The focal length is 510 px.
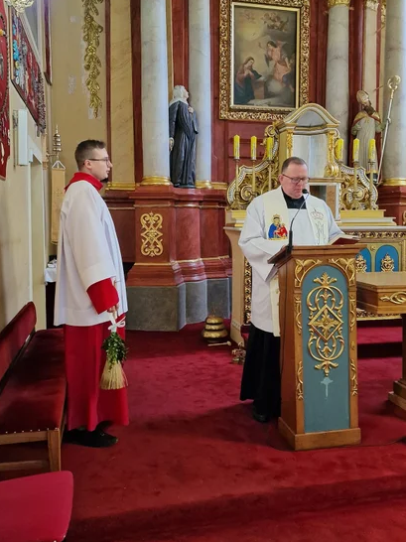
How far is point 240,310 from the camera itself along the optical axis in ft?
18.5

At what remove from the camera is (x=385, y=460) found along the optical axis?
299cm

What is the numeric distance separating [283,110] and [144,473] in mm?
6876

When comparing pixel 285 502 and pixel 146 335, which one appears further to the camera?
pixel 146 335

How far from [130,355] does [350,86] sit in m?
6.06

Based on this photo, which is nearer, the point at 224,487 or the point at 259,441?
the point at 224,487

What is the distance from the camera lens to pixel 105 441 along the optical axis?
3.22 meters

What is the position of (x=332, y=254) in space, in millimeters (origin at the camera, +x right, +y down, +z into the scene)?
(756, -98, 2961)

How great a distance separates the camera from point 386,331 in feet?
19.7

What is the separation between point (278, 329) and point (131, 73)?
5.80 m

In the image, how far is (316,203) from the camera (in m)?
3.87

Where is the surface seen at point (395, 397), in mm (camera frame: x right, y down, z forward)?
(1453, 950, 3885)

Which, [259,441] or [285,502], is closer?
[285,502]

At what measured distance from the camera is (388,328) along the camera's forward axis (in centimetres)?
618

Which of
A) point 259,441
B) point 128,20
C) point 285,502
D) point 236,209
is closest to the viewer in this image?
point 285,502

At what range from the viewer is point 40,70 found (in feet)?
20.1

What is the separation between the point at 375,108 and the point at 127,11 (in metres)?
4.42

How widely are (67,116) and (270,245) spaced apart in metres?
5.60

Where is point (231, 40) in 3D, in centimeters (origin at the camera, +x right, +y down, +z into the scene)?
(47, -376, 801)

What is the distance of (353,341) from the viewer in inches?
122

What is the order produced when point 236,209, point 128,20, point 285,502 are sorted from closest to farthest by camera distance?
point 285,502, point 236,209, point 128,20

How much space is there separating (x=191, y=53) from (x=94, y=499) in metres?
6.69

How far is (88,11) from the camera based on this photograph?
25.5 ft
